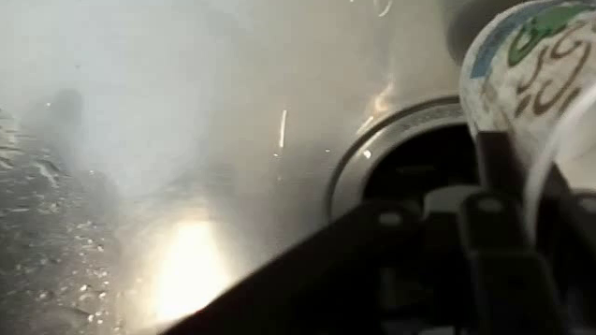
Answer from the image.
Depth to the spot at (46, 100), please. 271mm.
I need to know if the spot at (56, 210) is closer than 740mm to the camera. Yes.
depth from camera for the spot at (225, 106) 270mm.
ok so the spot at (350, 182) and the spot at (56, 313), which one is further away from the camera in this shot The spot at (56, 313).
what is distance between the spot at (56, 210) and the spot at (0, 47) 78mm.
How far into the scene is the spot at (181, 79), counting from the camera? 263mm.
